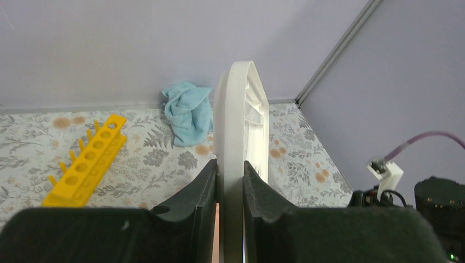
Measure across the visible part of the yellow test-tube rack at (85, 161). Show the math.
Actual size ≈ 9.7 cm
Opposite edges: (70, 153), (103, 175)
Size in the image = sqrt((103 - 70)^2 + (175 - 153)^2) = 40 px
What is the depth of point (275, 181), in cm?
75.9
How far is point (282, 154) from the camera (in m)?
0.841
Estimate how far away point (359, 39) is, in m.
0.840
